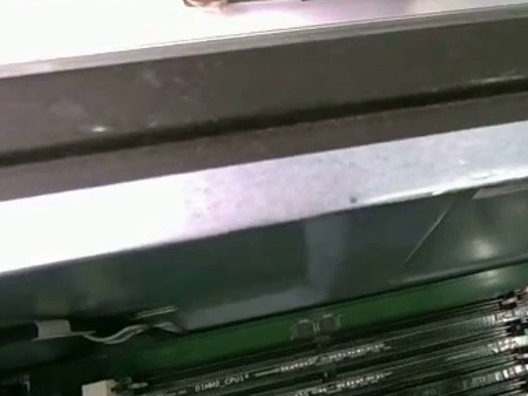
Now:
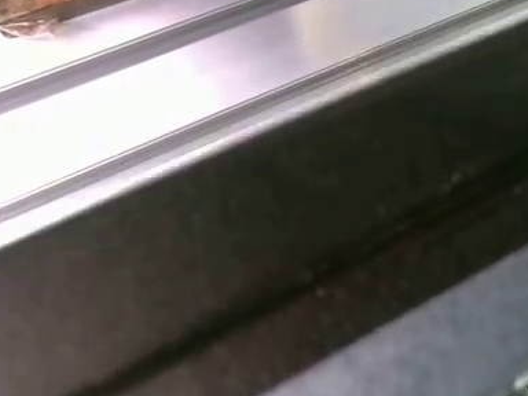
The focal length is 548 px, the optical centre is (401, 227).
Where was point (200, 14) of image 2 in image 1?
[336, 22]
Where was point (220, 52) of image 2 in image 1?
hidden
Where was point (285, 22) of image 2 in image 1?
hidden
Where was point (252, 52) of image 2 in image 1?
hidden
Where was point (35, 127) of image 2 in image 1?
hidden
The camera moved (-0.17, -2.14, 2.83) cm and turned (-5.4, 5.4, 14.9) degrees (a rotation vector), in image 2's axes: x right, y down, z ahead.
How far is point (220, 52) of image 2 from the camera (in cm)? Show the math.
Match in image 1: hidden, so can't triangulate
Depth ≈ 20.8 cm
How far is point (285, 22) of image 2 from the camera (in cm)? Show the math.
Match in image 1: hidden, so can't triangulate
Depth ≈ 21.6 cm
